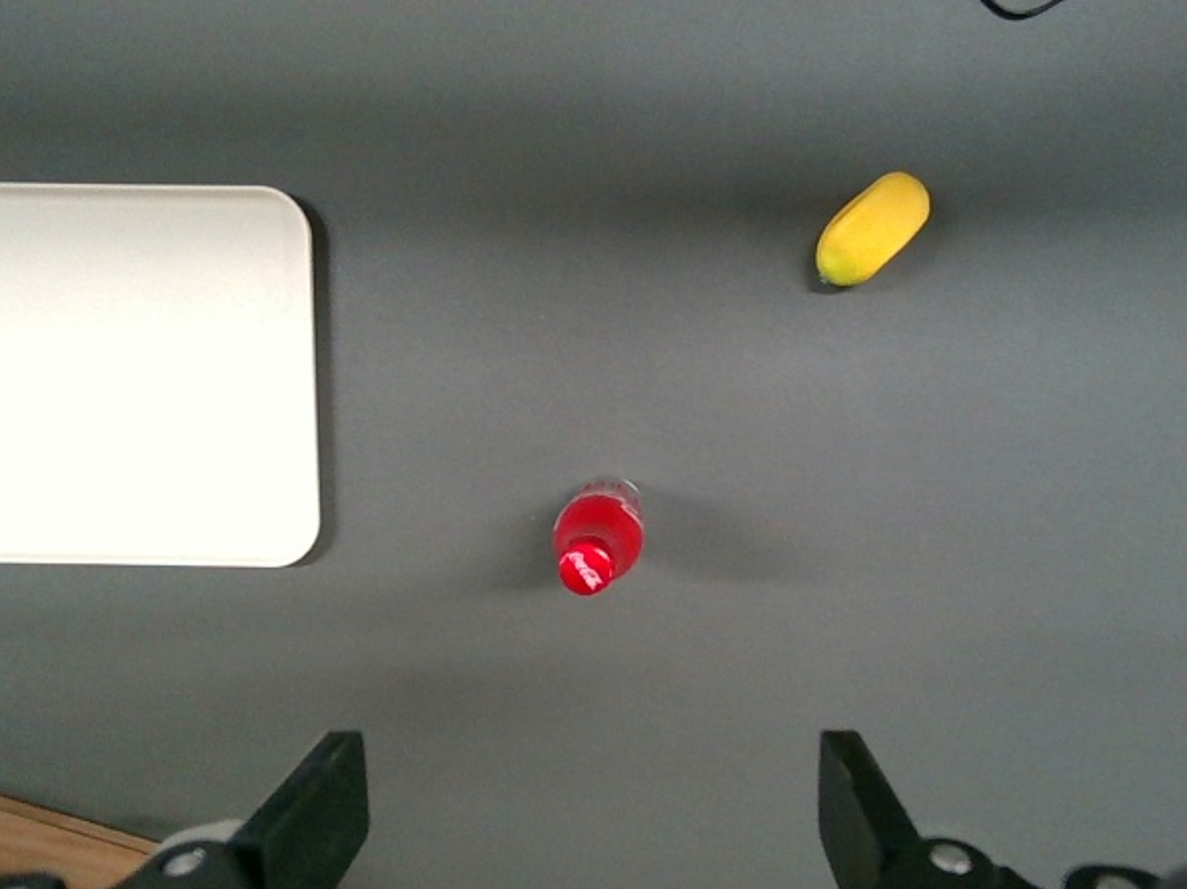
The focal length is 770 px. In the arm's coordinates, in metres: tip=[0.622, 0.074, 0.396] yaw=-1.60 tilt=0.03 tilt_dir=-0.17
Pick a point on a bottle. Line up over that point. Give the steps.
Bottle: pixel (598, 534)
Going straight down, the gripper lands at: (613, 545)
Error right in the picture ~ -0.008 m
Error up in the picture ~ 0.005 m
Picture right, in the arm's axes = (cos(yaw), sin(yaw)) = (cos(-1.60), sin(-1.60)) = (-0.029, -1.000)
Picture up, in the arm's axes = (-sin(yaw), cos(yaw)) = (1.000, -0.029)
Move = error right * picture right + error up * picture up = -0.008 * (-0.029, -1.000) + 0.005 * (1.000, -0.029) = (0.005, 0.008) m
Target = tip + move = (0.622, 0.074) + (0.005, 0.008) = (0.627, 0.082) m
Distance to move = sqrt(0.005**2 + 0.008**2) = 0.009 m
Already lined up (within 0.02 m)? 0.009 < 0.02, so yes
